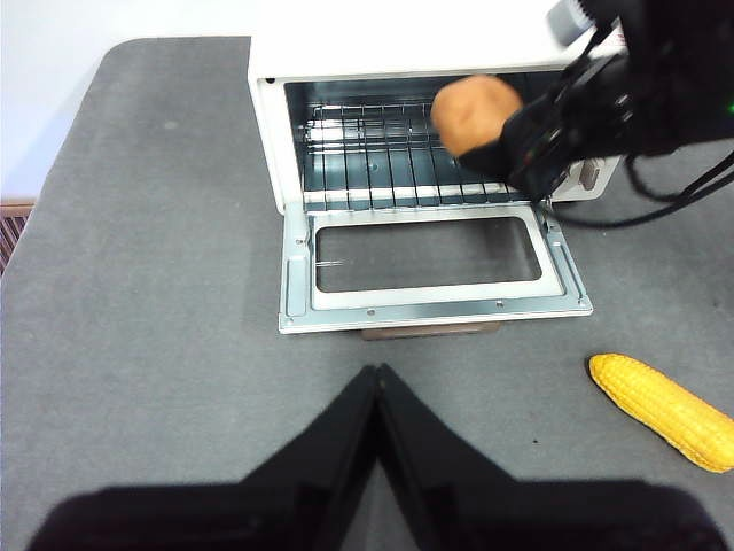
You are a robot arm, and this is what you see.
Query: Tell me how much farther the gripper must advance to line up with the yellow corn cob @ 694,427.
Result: The yellow corn cob @ 694,427: 25.0 cm.
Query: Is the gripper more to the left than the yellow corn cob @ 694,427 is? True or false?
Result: True
